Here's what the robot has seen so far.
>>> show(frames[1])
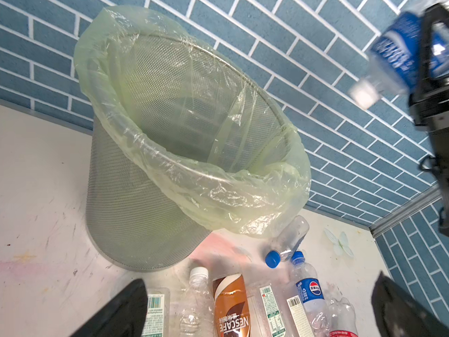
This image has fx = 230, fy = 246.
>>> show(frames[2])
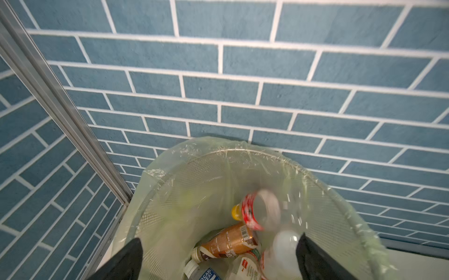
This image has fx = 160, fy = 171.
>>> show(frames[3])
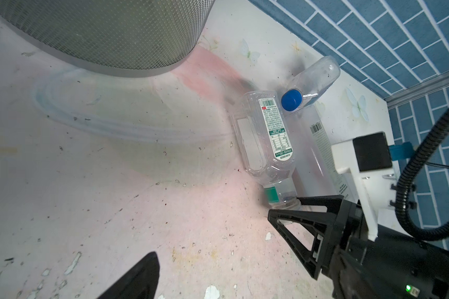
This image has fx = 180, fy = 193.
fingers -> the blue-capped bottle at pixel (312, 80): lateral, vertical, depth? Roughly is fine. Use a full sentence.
The displacement from the fingertips to the blue-capped bottle at pixel (312, 80) in the end-effector frame is 12 centimeters right, 6 centimeters up and 26 centimeters forward.
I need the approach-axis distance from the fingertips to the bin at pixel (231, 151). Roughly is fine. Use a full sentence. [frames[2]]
Depth-wise, along the approach, the bin at pixel (231, 151) lies in front of the fingers by 18 centimeters.
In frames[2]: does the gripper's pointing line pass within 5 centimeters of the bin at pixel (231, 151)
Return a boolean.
True
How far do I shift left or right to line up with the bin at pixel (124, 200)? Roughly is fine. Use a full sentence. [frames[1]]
The arm's lateral step to align the jaws with the bin at pixel (124, 200) is 16 centimeters left.
